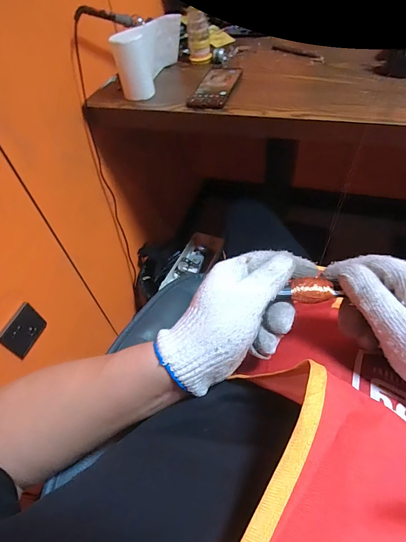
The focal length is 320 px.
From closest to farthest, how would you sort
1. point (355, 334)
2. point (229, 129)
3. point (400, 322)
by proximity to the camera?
1. point (400, 322)
2. point (355, 334)
3. point (229, 129)

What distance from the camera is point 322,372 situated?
19.8cm

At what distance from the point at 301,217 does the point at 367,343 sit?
80.0cm

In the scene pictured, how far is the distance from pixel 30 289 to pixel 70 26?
1.558 feet

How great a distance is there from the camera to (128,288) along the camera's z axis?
3.259ft

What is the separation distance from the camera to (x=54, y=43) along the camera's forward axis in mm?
538

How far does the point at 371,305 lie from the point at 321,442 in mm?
121

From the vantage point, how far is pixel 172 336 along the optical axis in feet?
0.88

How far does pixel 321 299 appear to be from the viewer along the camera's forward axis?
0.28 meters

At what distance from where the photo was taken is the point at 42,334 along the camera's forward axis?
691 millimetres

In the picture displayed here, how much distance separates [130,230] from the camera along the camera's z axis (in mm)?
919

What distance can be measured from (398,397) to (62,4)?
0.71m

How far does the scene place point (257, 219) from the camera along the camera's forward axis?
74.2 centimetres

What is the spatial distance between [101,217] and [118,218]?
6.8cm

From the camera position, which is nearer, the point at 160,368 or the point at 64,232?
the point at 160,368

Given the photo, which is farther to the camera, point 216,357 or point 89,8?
point 89,8

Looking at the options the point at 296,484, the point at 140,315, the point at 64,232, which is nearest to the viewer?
the point at 296,484

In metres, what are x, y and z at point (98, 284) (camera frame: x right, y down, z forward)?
(-0.279, 0.037, 0.859)

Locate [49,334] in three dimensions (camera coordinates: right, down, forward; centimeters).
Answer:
(-33.6, 13.8, 70.3)

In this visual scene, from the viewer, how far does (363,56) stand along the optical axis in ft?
2.16

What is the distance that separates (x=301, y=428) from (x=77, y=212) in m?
0.65

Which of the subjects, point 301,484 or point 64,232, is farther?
point 64,232

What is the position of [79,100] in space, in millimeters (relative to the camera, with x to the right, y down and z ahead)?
(-237, -328, 618)
